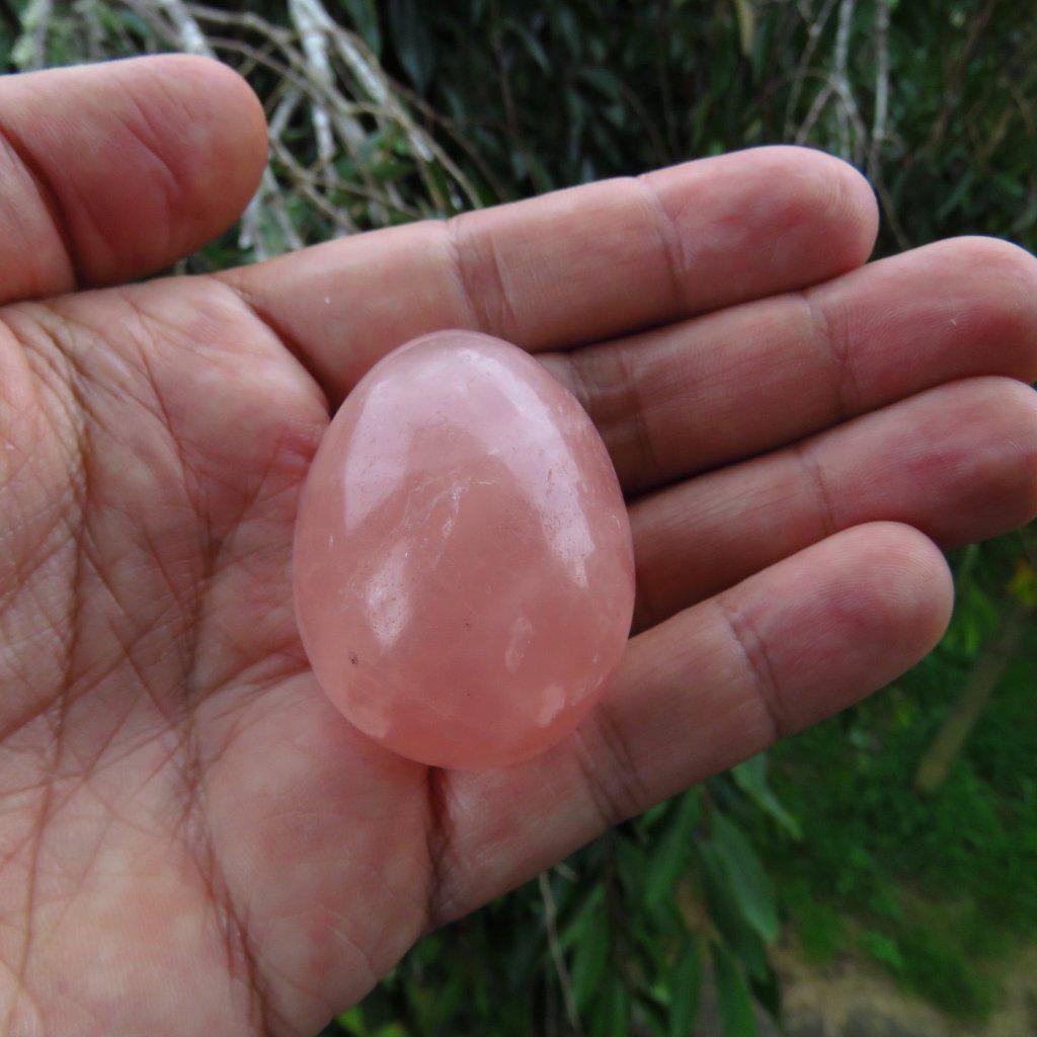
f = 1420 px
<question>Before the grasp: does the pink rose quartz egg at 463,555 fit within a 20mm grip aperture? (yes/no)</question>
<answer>No</answer>
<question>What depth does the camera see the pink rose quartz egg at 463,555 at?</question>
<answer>Roughly 156mm</answer>
